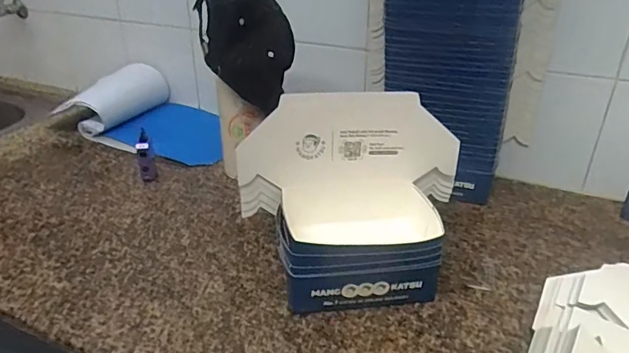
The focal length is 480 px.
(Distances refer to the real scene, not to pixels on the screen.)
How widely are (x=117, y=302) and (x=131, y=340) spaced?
7.1 centimetres

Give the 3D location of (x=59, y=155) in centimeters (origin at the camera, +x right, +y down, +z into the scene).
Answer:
(-48.3, -4.0, 90.9)

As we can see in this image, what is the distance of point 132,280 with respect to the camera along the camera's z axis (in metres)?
0.619

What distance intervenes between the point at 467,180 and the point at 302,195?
309 millimetres

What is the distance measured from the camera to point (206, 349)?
524 millimetres

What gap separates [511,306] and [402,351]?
0.524 ft

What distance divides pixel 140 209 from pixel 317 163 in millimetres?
325

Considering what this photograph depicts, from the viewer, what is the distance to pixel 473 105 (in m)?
0.727

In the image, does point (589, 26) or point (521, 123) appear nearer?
point (589, 26)

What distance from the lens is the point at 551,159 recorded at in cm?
82.1

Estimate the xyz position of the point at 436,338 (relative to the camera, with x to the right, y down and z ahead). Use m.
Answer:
(0.137, 0.182, 0.538)

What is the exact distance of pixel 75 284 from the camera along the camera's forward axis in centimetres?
61.4

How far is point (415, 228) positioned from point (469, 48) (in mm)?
279

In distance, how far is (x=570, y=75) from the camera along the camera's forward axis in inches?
29.66

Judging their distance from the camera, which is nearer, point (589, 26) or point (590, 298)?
point (590, 298)

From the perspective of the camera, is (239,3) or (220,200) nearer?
(239,3)

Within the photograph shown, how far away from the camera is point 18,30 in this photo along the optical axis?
1.206 meters

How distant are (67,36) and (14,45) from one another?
157 mm

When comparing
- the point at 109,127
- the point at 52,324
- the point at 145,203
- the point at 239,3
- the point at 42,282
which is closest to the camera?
the point at 52,324

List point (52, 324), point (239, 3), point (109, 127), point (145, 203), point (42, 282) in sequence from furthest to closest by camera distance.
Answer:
point (109, 127) → point (145, 203) → point (239, 3) → point (42, 282) → point (52, 324)

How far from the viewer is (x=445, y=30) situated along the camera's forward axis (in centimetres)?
69.5

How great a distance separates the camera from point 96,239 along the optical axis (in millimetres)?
692

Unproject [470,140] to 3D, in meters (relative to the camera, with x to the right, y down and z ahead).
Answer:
(0.246, -0.056, 0.757)
